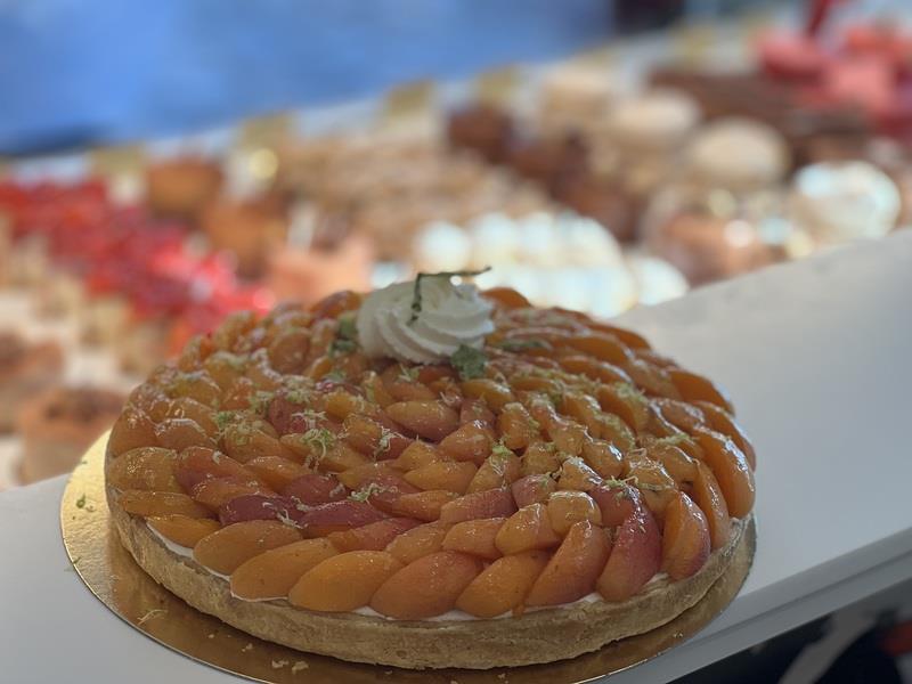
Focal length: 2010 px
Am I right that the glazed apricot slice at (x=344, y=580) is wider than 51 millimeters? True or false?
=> false
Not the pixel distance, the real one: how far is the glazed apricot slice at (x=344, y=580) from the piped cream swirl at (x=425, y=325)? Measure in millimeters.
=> 140 millimeters
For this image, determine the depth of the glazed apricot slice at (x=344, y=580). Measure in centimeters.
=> 73.9 centimeters
